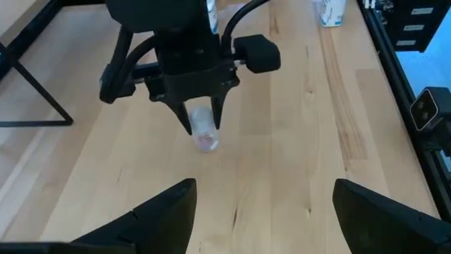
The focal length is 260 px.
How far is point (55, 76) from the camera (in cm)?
50.4
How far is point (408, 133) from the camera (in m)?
0.37
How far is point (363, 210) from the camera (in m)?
0.08
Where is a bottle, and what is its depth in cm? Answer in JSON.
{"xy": [206, 135], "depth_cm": 34.7}
